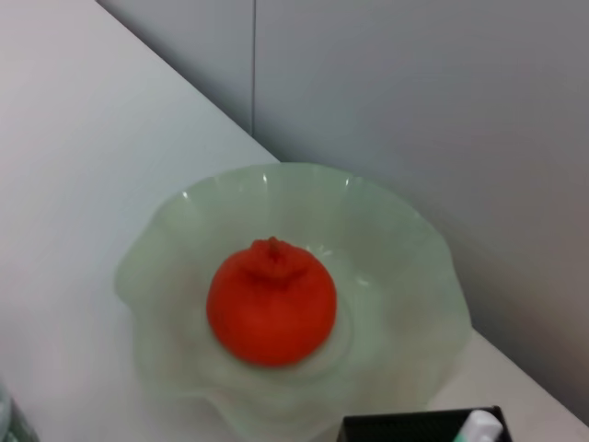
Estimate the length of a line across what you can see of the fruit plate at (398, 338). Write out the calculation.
Actual size ≈ 20.6 cm
Edges: (133, 344), (450, 255)
Apparent size = √((450 - 133)² + (344 - 255)²) = 329 px
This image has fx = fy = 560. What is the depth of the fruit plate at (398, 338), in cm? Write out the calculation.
Depth = focal length · actual size / apparent size = 560 · 20.6 / 329 = 35.1 cm
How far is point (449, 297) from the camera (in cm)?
35.5
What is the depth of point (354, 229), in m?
0.413
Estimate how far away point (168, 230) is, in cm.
38.0
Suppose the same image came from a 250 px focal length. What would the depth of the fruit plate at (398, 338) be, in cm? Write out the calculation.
Depth = focal length · actual size / apparent size = 250 · 20.6 / 329 = 15.7 cm
